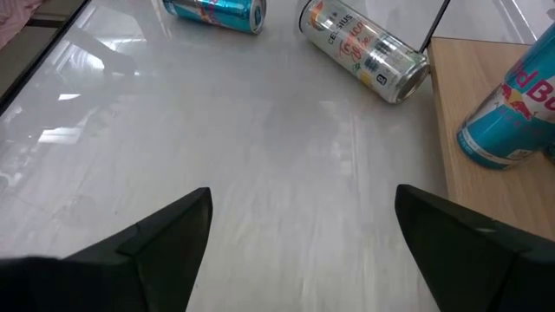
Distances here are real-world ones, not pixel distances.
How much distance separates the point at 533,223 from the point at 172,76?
381 mm

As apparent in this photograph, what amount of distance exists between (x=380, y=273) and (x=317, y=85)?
0.703ft

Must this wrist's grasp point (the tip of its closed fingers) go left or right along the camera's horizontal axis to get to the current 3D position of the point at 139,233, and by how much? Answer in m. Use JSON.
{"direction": "left", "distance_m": 0.044}

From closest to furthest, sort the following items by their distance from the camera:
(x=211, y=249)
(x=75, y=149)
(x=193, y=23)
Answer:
1. (x=211, y=249)
2. (x=75, y=149)
3. (x=193, y=23)

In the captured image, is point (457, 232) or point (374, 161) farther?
point (374, 161)

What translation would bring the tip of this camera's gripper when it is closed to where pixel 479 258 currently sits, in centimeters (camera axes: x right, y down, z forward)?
(3.9, 0.7, -4.2)

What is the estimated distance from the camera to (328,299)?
21.9 cm

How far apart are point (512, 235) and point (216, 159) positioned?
25.1 cm

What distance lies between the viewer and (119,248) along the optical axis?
6.2 cm

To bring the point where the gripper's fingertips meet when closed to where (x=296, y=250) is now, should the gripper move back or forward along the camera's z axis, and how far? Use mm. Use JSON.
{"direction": "forward", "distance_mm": 131}

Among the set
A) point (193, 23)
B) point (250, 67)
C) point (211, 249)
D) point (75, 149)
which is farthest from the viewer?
point (193, 23)

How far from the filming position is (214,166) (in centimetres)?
28.3

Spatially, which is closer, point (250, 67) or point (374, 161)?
point (374, 161)

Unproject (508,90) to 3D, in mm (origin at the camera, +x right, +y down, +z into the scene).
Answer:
(154, -43, 183)

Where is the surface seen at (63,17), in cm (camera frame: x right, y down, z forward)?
(-32.3, -20.9, 42.1)

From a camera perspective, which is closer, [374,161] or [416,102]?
[374,161]

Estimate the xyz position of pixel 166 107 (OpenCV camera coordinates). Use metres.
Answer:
(-0.128, -0.056, 0.325)

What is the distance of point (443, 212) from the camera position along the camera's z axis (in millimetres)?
79

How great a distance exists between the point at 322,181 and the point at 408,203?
6.94 inches

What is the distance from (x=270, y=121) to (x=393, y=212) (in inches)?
6.09

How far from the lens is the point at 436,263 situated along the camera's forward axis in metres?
0.082

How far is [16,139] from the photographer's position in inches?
12.02

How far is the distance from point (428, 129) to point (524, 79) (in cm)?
13.1

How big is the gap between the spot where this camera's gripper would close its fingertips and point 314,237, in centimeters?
14.8

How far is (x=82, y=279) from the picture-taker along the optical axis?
0.045 meters

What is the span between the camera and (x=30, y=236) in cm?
25.0

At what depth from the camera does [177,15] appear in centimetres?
39.0
